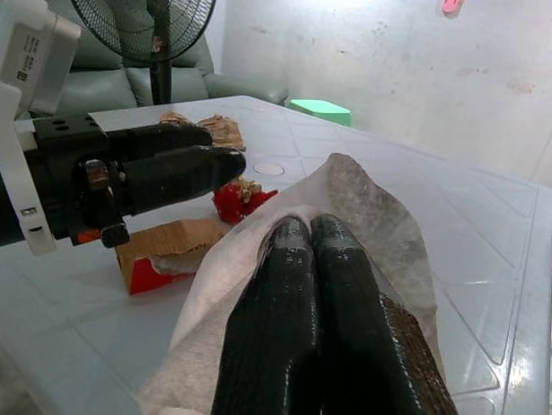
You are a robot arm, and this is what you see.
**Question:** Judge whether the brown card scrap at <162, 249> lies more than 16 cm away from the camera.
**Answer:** Yep

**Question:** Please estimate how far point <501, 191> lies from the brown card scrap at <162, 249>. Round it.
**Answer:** About 59 cm

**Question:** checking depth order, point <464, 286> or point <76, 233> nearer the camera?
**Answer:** Point <76, 233>

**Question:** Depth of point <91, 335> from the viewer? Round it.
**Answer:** About 25 cm

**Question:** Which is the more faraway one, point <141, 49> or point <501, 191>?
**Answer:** Point <141, 49>

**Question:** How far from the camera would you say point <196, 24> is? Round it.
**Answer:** About 88 cm

